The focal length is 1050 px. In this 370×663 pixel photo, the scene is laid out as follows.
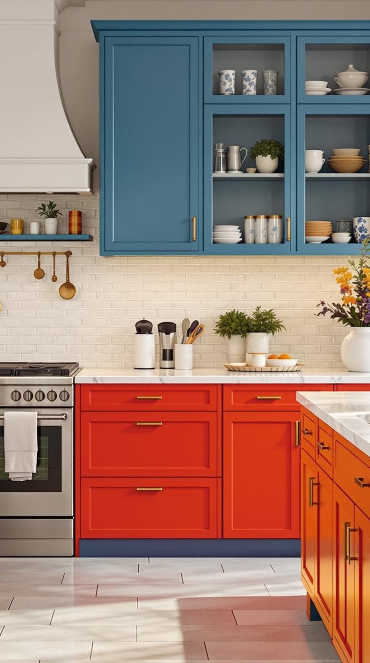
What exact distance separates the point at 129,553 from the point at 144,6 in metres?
3.24

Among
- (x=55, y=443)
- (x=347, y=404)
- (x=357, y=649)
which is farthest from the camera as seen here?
(x=55, y=443)

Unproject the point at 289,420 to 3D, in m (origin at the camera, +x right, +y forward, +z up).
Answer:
(0.58, 5.84, -0.49)

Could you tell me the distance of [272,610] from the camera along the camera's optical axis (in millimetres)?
4847

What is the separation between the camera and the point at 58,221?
20.7 feet

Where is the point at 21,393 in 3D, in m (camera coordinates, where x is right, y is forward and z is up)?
(-0.89, 5.71, -0.34)

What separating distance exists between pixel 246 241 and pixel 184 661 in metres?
2.80

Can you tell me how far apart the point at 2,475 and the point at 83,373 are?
735mm

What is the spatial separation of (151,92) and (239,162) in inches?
26.4

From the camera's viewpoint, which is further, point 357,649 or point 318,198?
point 318,198

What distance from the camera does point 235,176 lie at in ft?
20.3

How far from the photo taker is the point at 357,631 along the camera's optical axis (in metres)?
3.44

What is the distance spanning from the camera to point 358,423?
3655 mm

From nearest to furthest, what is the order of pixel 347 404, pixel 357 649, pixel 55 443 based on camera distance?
pixel 357 649
pixel 347 404
pixel 55 443

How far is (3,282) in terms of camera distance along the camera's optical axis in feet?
21.1

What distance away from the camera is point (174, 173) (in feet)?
20.1

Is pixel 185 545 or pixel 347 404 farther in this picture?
pixel 185 545

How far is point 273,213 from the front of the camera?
6490 mm

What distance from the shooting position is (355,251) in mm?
6235

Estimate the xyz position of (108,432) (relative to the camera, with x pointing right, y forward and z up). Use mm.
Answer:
(-425, 5816, -559)

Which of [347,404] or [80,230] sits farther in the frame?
[80,230]

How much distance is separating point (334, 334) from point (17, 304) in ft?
6.50

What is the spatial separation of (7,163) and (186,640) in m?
2.90
